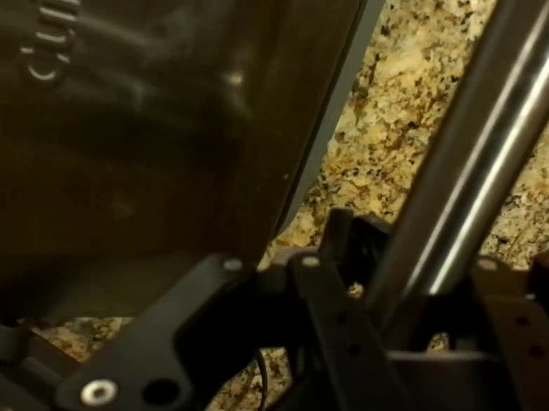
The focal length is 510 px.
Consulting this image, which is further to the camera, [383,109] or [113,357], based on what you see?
[383,109]

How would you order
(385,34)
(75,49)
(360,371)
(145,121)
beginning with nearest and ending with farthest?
(360,371)
(75,49)
(145,121)
(385,34)

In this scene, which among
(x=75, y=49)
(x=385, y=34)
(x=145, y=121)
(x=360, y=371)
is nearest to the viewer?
(x=360, y=371)

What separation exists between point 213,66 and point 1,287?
5.04 inches

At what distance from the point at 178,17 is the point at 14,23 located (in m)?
0.053

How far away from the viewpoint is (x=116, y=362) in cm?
9.1

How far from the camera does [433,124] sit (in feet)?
1.271

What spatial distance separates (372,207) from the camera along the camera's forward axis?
1.332 ft

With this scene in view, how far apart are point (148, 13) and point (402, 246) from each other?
119 mm

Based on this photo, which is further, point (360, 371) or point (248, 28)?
point (248, 28)

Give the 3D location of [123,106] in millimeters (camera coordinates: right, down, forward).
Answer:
(-56, -37, 190)

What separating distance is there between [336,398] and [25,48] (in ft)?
0.505

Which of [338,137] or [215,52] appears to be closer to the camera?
[215,52]

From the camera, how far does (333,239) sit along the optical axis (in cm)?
15.3

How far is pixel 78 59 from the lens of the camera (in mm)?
176

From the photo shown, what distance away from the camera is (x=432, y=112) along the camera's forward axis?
383mm

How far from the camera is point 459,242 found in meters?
0.115

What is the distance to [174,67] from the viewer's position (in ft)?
0.619

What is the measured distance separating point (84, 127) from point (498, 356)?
15.8 cm

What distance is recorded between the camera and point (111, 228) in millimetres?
215

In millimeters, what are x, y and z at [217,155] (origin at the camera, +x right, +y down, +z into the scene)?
(-24, -21, 213)

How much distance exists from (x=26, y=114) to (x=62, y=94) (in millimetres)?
15

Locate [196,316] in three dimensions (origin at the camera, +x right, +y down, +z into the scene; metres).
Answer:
(-0.016, 0.023, 0.105)
